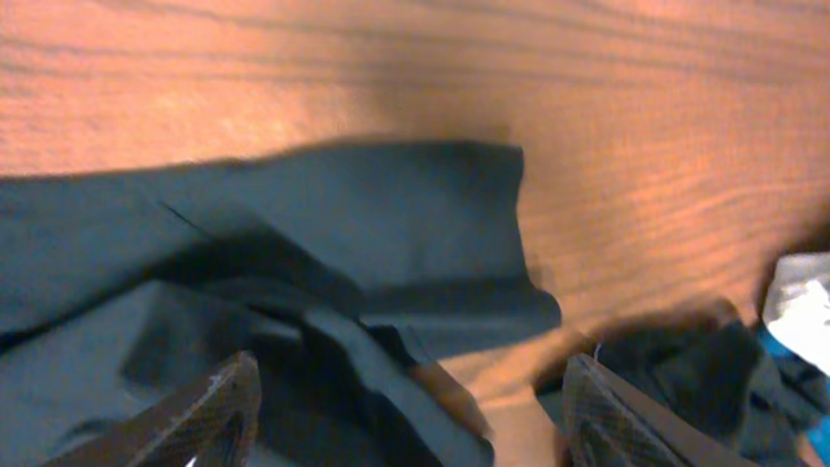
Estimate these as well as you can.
**Suppose you stand behind the camera facing the same way. Which shoulder, left or right, is the dark cloth seen at column 745, row 395 farther from?**
left

**If I poke the dark cloth seen at column 745, row 395 on its right side, will it slide toward the centre of the photo?**
yes

